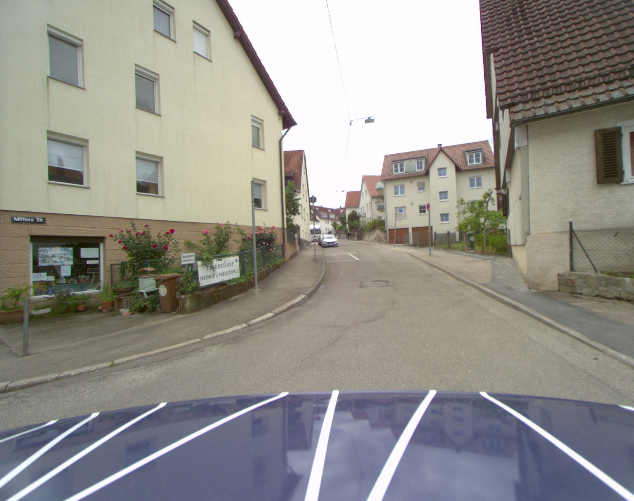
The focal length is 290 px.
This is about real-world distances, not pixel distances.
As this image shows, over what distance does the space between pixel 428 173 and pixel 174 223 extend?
99.4 feet

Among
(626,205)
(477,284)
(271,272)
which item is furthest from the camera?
(271,272)

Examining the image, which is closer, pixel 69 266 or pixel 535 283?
pixel 535 283

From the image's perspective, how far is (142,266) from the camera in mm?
7948

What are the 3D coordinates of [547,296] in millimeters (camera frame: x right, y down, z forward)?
(4991, 993, 5893)

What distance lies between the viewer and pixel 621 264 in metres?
5.16

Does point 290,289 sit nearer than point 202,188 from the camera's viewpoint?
Yes

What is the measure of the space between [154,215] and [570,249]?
12.0 metres

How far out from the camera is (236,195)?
514 inches

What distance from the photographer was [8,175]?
790 cm

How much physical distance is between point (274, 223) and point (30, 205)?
8512 mm

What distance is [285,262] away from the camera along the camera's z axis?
48.2 feet

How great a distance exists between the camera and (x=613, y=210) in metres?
5.34

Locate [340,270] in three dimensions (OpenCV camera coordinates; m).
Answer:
(1.16, 0.92, 13.24)

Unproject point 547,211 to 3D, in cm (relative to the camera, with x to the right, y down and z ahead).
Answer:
(506, -86, 592)

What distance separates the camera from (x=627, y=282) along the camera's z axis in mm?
4944

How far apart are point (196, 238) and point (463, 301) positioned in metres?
9.75

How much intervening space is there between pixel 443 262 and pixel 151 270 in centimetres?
1102

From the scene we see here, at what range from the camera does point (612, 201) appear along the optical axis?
17.6ft

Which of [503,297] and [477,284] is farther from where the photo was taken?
[477,284]

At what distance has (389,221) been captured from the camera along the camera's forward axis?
35.4 meters

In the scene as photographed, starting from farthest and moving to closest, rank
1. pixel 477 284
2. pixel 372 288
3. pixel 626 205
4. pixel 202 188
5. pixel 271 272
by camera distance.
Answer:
1. pixel 202 188
2. pixel 271 272
3. pixel 372 288
4. pixel 477 284
5. pixel 626 205

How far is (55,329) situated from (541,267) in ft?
36.5
